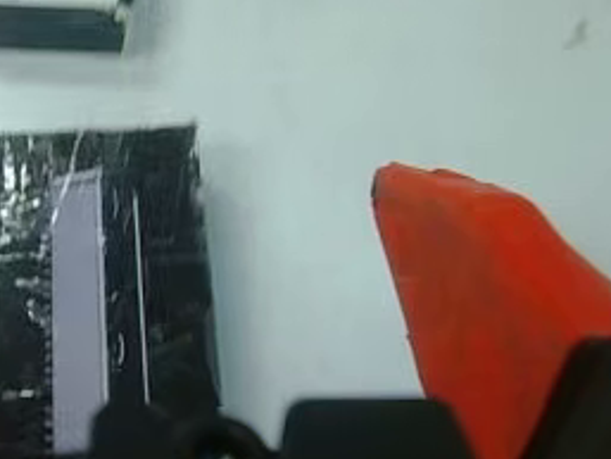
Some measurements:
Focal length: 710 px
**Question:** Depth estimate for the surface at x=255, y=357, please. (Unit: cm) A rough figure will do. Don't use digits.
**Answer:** nineteen centimetres

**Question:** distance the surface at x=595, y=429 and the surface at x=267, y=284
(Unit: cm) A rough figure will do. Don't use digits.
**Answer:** twelve centimetres

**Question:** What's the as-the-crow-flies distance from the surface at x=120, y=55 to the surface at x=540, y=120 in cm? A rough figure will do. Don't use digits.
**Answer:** thirteen centimetres

